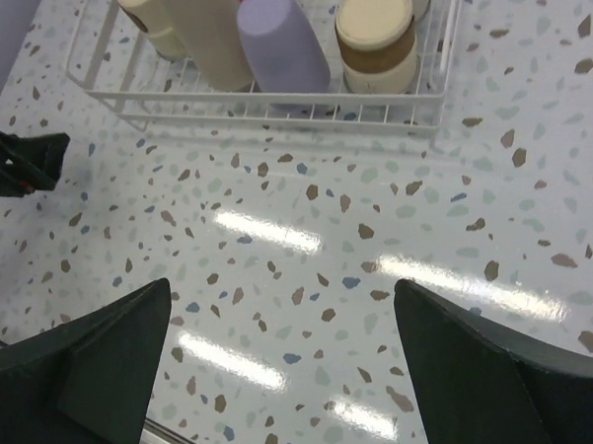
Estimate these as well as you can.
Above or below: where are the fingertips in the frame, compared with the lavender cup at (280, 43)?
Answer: below
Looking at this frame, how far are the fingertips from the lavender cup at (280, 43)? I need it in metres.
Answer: 0.272
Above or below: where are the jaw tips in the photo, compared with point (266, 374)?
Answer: above
